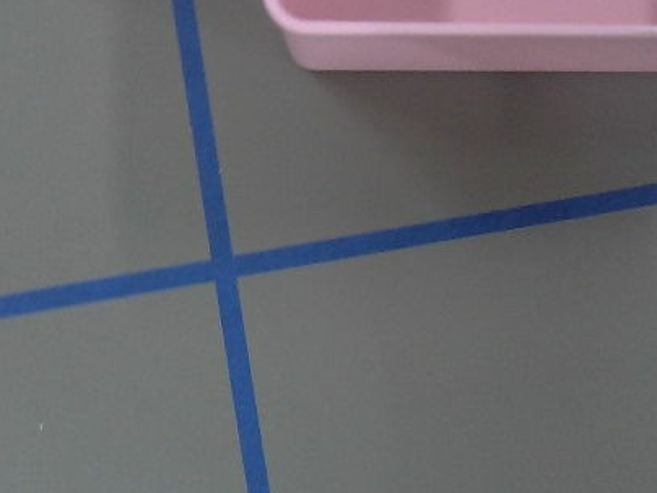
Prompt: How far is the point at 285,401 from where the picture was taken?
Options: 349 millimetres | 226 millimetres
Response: 349 millimetres

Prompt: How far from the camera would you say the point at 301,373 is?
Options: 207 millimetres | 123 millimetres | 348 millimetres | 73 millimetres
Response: 348 millimetres

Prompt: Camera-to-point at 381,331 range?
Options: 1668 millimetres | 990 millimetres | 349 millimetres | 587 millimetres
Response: 349 millimetres

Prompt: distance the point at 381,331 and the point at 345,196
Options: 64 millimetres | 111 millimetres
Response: 64 millimetres

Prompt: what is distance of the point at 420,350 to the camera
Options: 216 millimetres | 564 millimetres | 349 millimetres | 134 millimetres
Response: 349 millimetres

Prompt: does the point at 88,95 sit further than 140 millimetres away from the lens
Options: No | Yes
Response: Yes

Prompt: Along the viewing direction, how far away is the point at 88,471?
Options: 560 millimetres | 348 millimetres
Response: 348 millimetres

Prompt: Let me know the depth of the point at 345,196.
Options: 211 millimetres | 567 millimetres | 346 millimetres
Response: 346 millimetres

